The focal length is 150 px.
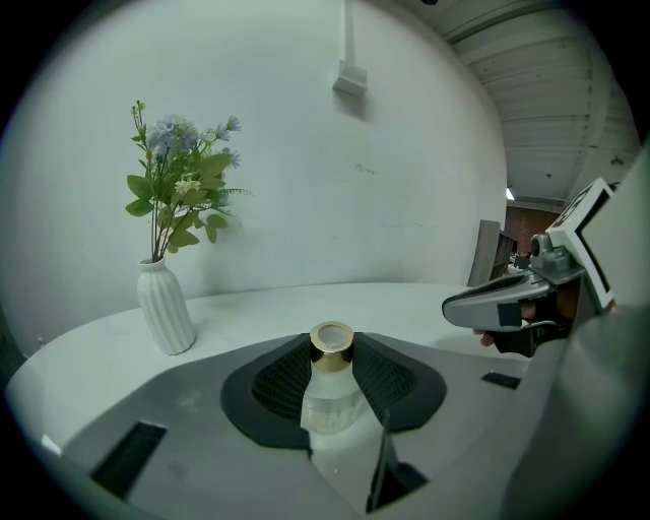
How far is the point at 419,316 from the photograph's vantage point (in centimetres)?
26.5

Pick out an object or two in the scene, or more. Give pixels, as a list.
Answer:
- small container (330, 391)

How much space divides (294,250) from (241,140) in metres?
0.265

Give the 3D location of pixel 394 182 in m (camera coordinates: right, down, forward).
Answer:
(0.198, -0.228, 0.403)

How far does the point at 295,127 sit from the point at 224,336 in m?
0.422

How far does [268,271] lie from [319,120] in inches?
14.80

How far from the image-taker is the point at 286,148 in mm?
282

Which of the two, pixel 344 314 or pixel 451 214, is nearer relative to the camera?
pixel 344 314

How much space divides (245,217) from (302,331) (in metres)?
0.247

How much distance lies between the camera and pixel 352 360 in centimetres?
9.7

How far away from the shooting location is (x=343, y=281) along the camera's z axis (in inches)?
16.37

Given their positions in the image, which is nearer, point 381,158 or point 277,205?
point 277,205

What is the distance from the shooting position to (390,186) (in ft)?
1.315

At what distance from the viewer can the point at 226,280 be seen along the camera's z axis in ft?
0.998

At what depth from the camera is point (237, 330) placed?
20.2cm

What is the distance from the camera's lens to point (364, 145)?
13.48 inches

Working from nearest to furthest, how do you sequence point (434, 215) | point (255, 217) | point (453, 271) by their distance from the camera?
point (255, 217)
point (434, 215)
point (453, 271)

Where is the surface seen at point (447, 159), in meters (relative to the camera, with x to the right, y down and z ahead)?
(0.498, -0.415, 0.474)
